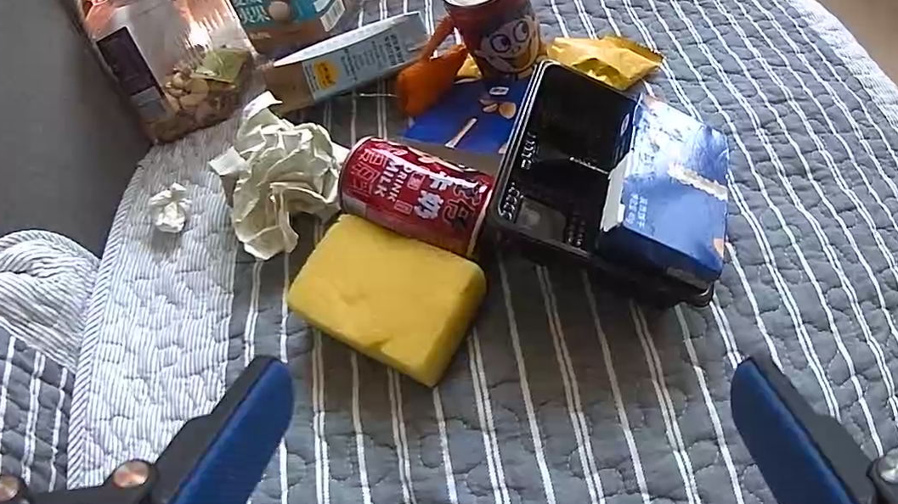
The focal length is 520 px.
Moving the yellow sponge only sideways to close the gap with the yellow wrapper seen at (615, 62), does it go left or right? right
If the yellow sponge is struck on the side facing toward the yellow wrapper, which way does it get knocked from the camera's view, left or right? left
